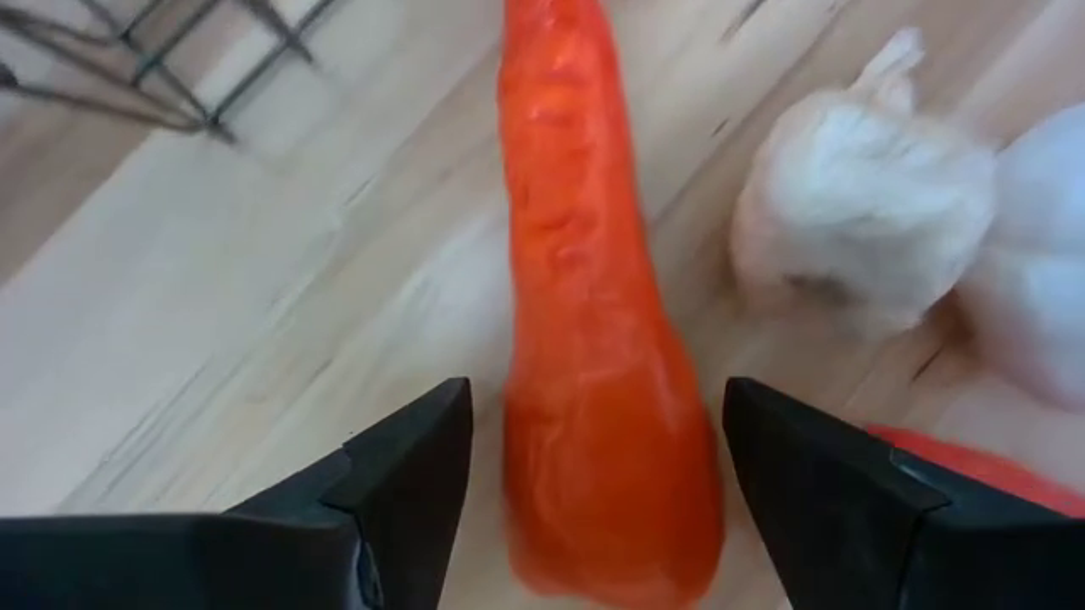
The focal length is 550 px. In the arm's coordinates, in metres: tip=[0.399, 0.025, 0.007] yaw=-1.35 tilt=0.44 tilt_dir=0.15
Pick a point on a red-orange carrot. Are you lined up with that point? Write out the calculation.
Red-orange carrot: pixel (604, 390)
Spot straight below the gripper: (598, 405)
Offset right in the picture ≈ -0.001 m
Offset up in the picture ≈ 0.004 m
Picture right, in the arm's axes = (cos(yaw), sin(yaw)) = (cos(-1.35), sin(-1.35)) = (0.219, -0.976)
Picture up, in the arm's axes = (-sin(yaw), cos(yaw)) = (0.976, 0.219)
Move = offset right × picture right + offset up × picture up = -0.001 × (0.219, -0.976) + 0.004 × (0.976, 0.219) = (0.004, 0.002) m
Goal = tip + move = (0.399, 0.025) + (0.004, 0.002) = (0.403, 0.027) m
Distance to move = √(0.004² + 0.002²) = 0.004 m
Lined up (within 0.02 m)? 0.004 < 0.02, so yes
